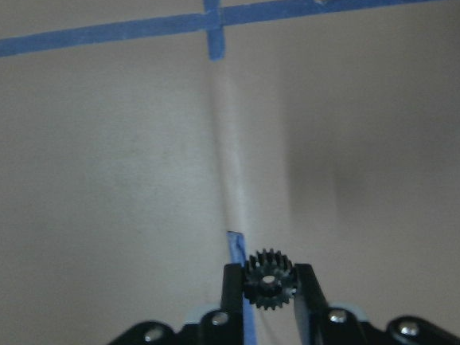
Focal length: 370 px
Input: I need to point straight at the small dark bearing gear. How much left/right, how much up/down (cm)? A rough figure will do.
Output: 0 to the right / 1 up
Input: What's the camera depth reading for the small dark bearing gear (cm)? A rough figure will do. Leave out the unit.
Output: 14
